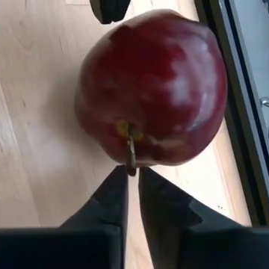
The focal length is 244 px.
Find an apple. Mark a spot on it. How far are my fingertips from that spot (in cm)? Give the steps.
Where the fingertips would meet: pixel (135, 176), depth ≈ 10.9 cm
Apple: pixel (152, 85), depth ≈ 9.1 cm
Ahead = object depth − fingertip depth = 9.1 − 10.9 = -1.8 cm
Right of the fingertips ≈ 0.5 cm
Down from the fingertips ≈ -3.7 cm
Distance = √(ahead² + right² + down²) = √((-1.8)² + 0.5² + (-3.7)²) = 4.1 cm
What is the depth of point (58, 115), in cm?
13.5
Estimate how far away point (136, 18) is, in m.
0.106
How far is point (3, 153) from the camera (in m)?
0.120
